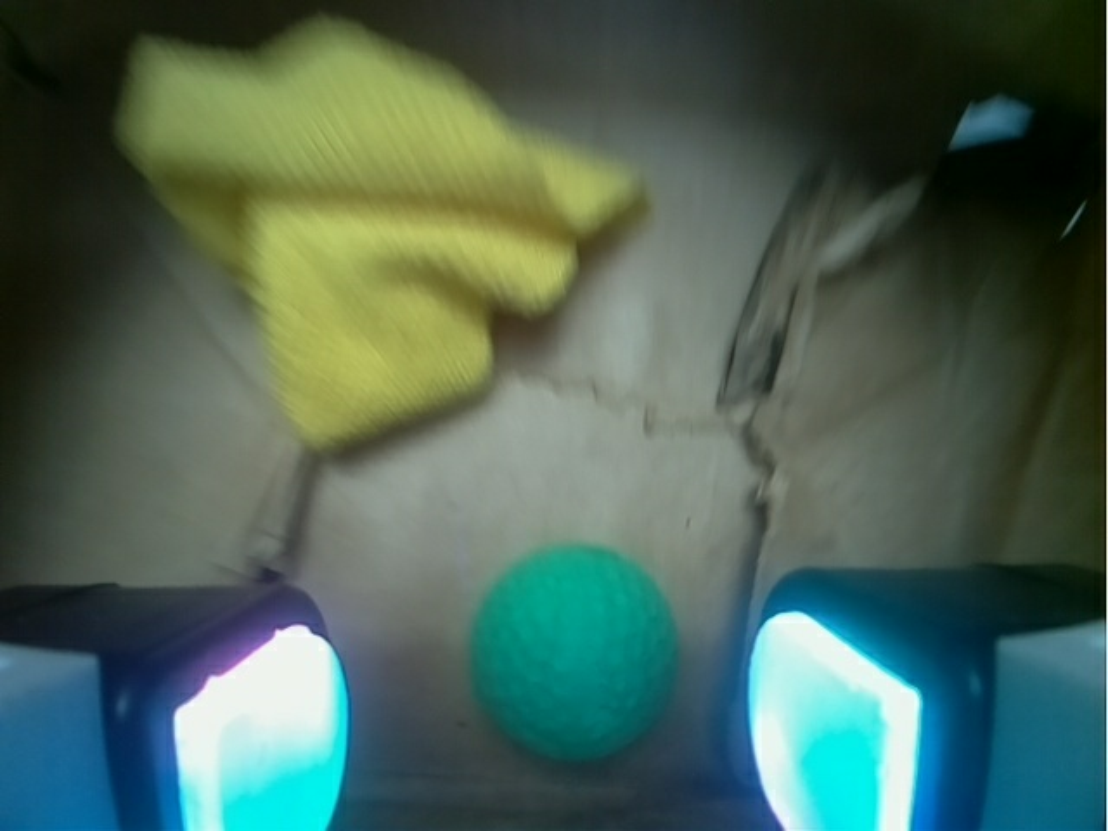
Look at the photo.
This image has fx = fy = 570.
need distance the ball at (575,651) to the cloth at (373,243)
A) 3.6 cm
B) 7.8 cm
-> B
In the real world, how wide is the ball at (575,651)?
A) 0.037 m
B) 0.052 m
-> A
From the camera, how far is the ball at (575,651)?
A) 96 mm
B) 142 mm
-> A
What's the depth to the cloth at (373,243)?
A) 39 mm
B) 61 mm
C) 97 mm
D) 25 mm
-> C
